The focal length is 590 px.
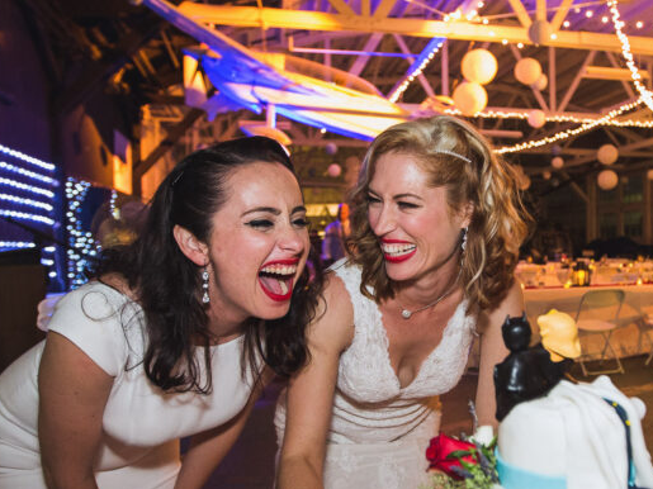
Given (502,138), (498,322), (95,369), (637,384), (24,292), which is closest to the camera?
(95,369)

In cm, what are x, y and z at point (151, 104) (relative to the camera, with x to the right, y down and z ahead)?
(-434, -346, 1580)

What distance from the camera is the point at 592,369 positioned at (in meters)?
6.76

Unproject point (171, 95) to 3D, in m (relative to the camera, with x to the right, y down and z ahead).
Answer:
(-3.46, -3.33, 14.26)

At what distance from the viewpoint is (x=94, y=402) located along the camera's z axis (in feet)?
5.18

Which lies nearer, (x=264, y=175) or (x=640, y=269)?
(x=264, y=175)

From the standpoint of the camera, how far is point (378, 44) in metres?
13.9

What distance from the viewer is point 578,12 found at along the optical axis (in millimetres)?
11412

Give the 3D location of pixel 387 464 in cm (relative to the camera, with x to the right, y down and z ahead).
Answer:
(22, 80, 207)

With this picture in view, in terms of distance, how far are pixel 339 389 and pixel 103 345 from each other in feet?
2.66

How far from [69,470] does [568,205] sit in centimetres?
2853

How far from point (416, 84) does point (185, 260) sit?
18045 millimetres

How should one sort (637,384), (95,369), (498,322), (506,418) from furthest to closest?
(637,384), (498,322), (95,369), (506,418)

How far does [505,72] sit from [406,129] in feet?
54.3

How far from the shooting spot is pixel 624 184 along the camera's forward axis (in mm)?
23127

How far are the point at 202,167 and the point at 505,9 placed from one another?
459 inches

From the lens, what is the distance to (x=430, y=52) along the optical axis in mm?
9497

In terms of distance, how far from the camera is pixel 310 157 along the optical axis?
25.6 metres

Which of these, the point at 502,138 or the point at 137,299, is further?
the point at 502,138

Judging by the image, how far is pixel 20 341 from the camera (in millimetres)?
3262

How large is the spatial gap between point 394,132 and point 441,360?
772mm

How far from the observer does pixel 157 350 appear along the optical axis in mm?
1617

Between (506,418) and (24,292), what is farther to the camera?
(24,292)
